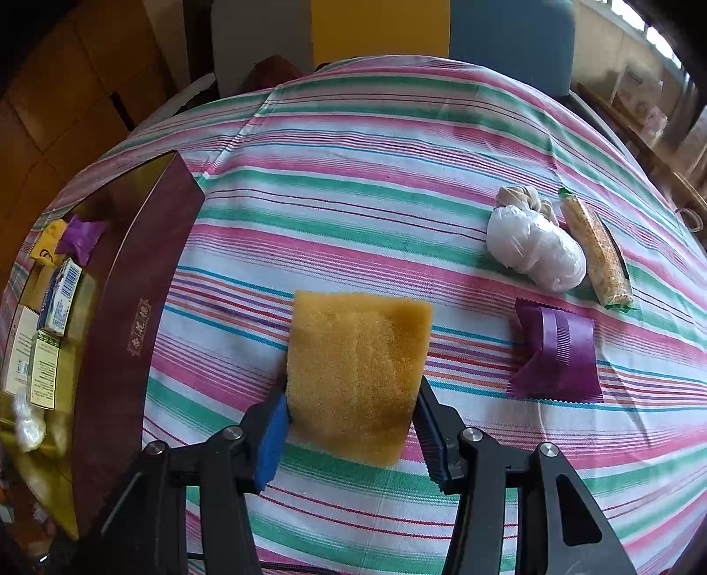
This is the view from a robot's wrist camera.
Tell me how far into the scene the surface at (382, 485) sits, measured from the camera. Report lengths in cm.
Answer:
10.9cm
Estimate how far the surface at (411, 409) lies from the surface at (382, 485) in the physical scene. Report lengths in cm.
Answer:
4.5cm
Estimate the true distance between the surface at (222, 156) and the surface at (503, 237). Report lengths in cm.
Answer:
27.3cm
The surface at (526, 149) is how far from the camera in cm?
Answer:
20.3cm
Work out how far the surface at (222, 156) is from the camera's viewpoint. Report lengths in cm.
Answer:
23.3cm
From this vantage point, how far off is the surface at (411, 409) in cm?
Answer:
10.1cm
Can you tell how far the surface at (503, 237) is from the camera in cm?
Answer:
13.3cm
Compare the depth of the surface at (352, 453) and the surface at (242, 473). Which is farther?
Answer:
The surface at (352, 453)
